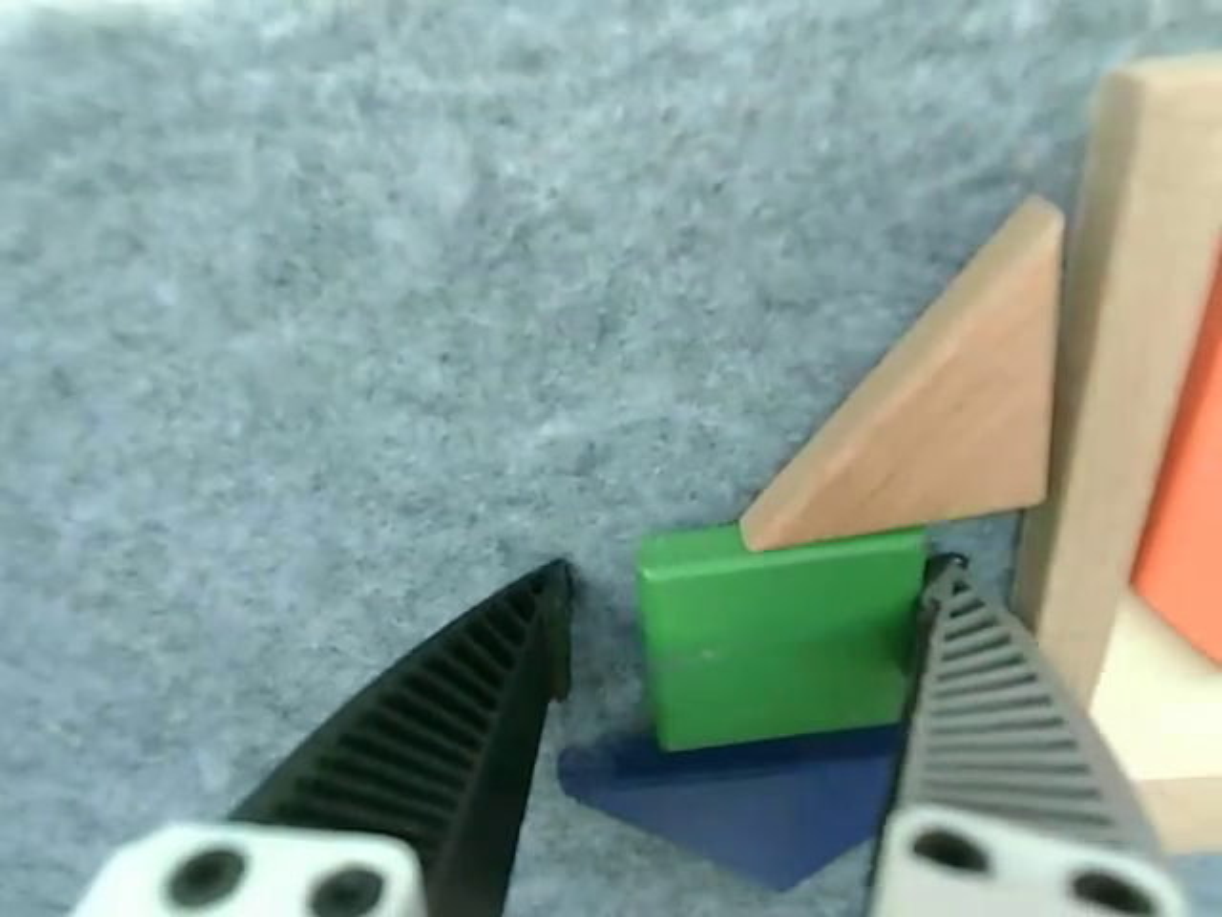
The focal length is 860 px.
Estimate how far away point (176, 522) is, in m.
0.105
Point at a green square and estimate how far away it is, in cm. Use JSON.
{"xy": [779, 633], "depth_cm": 10.6}
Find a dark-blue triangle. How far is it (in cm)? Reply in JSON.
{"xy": [776, 803], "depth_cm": 12.5}
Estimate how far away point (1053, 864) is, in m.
0.070
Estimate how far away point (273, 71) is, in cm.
7.8
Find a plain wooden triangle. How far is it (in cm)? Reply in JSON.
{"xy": [938, 432], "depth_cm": 9.1}
